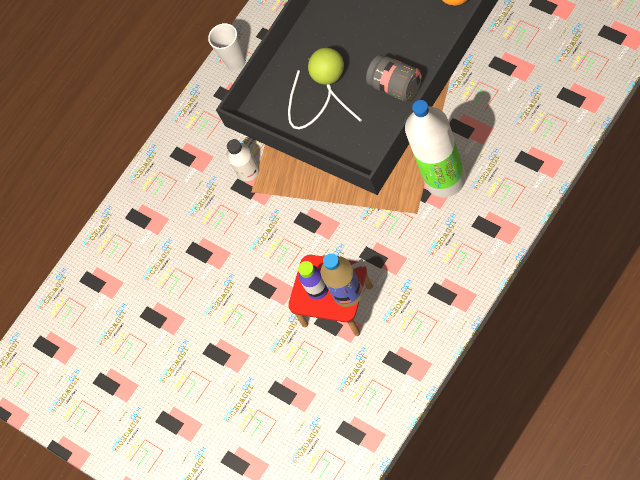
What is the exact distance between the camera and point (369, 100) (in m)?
3.669

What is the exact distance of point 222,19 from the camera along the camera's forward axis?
181.88 inches

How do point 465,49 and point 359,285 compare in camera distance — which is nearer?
point 359,285

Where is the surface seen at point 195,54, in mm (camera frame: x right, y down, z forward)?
(-339, -506, 4591)

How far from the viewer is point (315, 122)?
3.677 meters

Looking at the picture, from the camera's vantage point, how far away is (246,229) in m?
3.607

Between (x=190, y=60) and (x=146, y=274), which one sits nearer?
(x=146, y=274)

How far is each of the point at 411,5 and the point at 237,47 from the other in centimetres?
39.9

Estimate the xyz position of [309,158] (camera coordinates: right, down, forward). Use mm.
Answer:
(-22, -174, 3602)

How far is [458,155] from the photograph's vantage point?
3449 millimetres

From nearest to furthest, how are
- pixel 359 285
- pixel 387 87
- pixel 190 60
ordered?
pixel 359 285, pixel 387 87, pixel 190 60

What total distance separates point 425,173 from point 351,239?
220 millimetres

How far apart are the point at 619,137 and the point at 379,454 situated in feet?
4.171

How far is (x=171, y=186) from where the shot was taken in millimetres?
3694

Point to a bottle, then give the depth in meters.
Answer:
[312, 280], 3.320 meters

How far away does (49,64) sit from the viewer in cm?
468.8

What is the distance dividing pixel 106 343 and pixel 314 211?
0.522 m

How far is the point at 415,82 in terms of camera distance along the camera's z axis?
3616 mm
